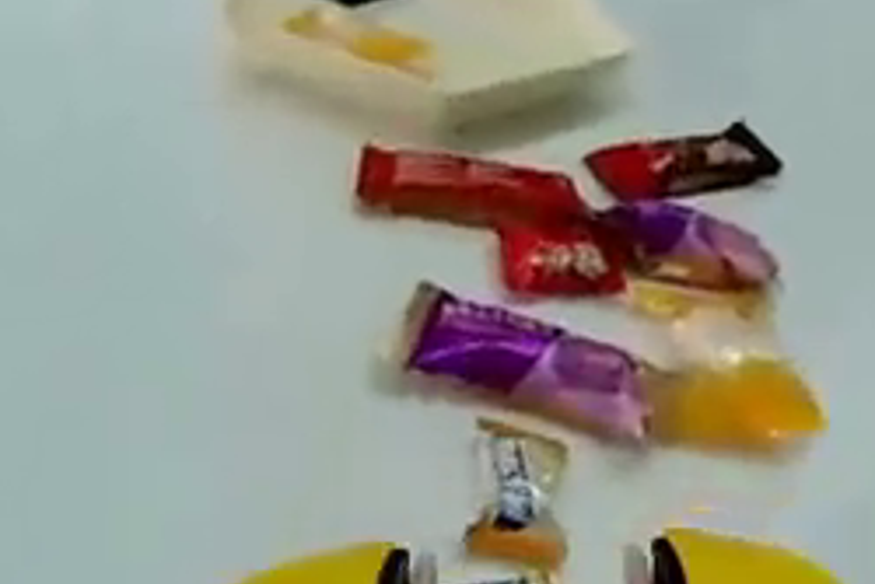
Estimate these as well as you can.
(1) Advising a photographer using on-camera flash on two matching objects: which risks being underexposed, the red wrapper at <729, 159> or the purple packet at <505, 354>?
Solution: The red wrapper.
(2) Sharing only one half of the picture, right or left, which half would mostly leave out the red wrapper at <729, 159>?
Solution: Left.
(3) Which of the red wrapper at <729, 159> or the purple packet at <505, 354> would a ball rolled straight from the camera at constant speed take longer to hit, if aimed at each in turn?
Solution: The red wrapper.
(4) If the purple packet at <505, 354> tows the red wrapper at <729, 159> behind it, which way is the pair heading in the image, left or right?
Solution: Left.
